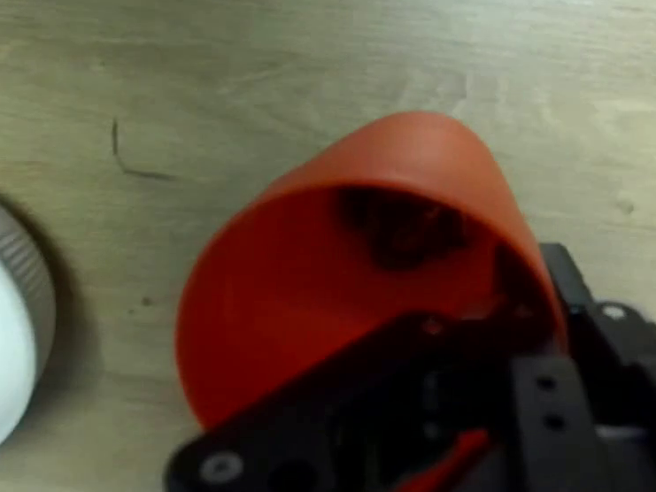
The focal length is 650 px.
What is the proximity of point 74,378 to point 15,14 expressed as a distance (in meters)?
0.189

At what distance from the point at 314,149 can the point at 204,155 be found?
0.054m

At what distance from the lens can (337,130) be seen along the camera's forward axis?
31.5 cm

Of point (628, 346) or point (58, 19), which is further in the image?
point (58, 19)

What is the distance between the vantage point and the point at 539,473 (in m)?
0.075

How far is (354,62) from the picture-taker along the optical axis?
30.3 cm

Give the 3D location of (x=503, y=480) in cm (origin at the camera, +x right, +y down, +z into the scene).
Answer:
(2.3, 3.1, 8.5)

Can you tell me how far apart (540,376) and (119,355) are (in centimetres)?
31.0

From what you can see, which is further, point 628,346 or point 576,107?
point 576,107

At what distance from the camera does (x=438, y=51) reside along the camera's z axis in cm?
29.8

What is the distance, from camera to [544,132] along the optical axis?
306 millimetres

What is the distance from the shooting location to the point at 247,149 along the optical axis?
323mm

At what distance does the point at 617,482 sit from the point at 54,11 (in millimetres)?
309

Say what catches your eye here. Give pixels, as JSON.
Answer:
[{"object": "cup", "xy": [272, 288]}]

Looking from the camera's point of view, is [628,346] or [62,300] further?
[62,300]

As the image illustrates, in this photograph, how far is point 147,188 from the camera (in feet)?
1.097

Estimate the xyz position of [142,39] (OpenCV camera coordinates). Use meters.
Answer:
(-0.085, -0.096, 0.309)

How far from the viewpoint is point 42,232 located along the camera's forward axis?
0.347 metres
